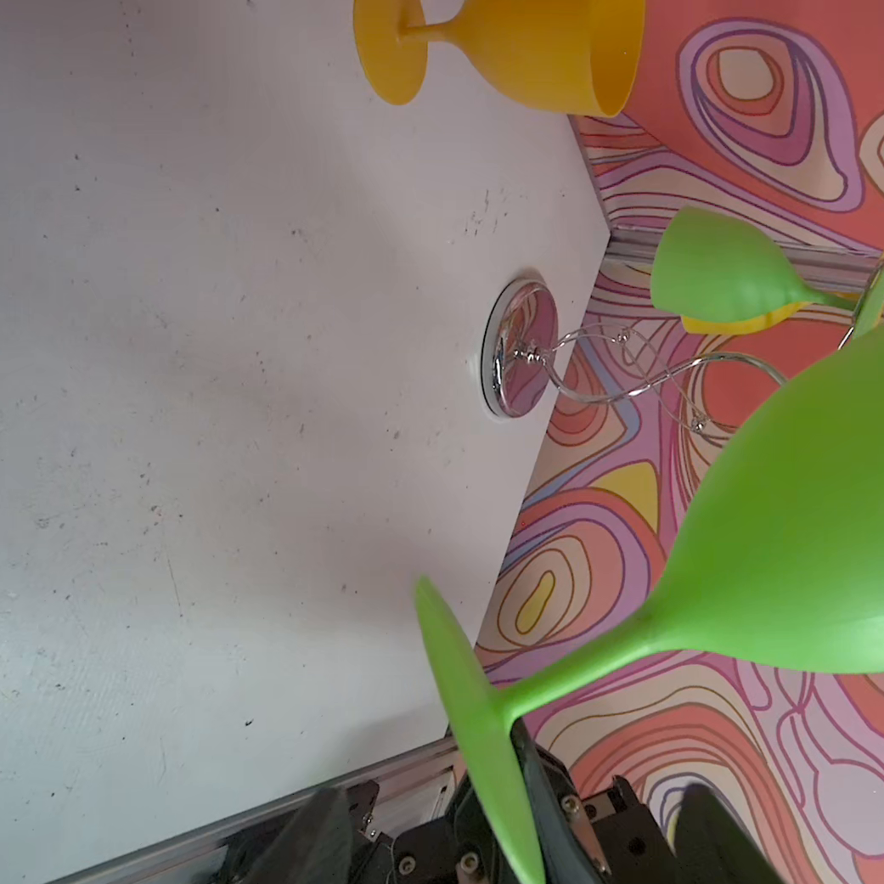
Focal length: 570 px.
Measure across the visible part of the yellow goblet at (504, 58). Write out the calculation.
Real size ≈ 18.2 cm
Opposite edges: (359, 58), (638, 58)
Size in the image = 638 - 359 = 279 px
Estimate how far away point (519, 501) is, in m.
0.789
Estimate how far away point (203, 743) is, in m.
0.418
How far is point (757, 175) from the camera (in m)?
0.671
